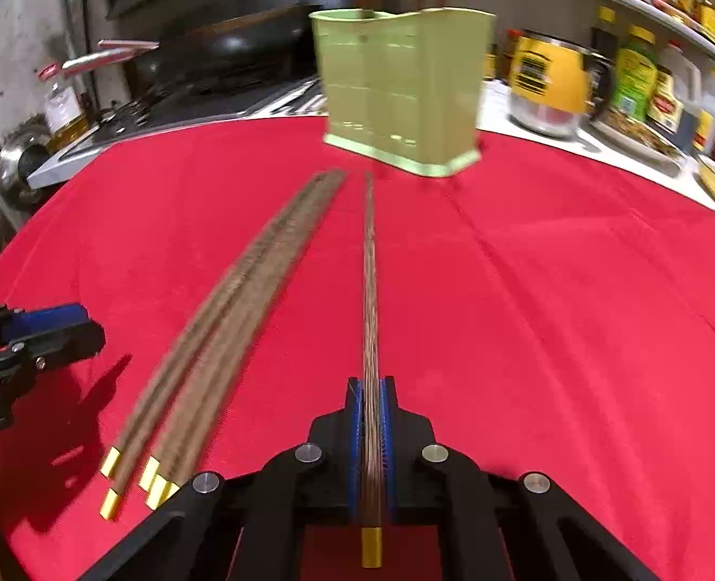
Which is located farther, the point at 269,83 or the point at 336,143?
the point at 269,83

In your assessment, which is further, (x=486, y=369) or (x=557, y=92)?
(x=557, y=92)

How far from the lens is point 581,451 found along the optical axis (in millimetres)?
102

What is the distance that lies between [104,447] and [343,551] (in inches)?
4.87

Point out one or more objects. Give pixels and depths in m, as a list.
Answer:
- red cloth (553,317): 0.149 m
- yellow mug (548,86): 0.277 m
- green perforated utensil holder (400,91): 0.211 m
- black wok (226,49): 0.421 m

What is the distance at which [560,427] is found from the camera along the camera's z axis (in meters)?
0.111

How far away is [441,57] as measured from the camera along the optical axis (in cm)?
17.6

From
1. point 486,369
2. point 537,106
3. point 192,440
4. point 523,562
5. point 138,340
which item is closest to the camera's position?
point 523,562

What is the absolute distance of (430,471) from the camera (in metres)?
0.070

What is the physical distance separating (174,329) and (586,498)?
0.213 meters

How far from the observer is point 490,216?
208 mm

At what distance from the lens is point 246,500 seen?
0.064 meters

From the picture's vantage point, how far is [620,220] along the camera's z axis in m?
0.205

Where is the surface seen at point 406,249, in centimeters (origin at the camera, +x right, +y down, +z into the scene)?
(2.8, -2.4, 18.9)

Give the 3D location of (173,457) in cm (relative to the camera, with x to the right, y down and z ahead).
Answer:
(-7.7, 6.7, 10.8)

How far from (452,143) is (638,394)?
0.217 metres

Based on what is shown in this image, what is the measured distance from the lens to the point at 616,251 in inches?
7.09

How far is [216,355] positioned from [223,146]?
0.279 m
